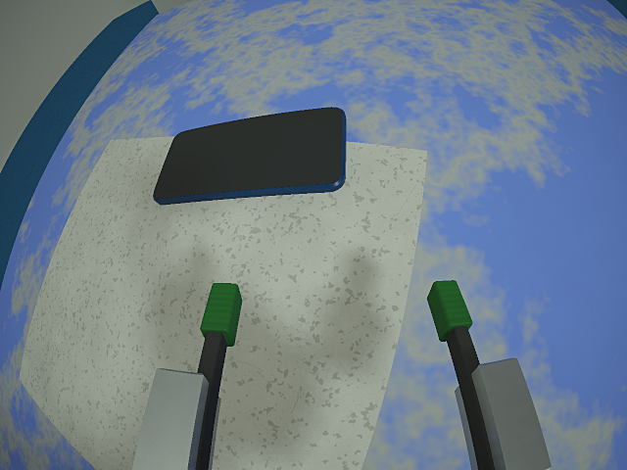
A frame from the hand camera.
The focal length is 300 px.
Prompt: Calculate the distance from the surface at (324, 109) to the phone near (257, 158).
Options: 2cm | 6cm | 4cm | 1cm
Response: 6cm

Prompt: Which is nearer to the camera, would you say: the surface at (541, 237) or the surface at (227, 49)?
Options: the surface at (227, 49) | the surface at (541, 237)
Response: the surface at (541, 237)

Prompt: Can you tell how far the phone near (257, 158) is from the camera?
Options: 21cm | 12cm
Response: 21cm

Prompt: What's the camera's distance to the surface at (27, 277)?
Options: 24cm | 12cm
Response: 24cm

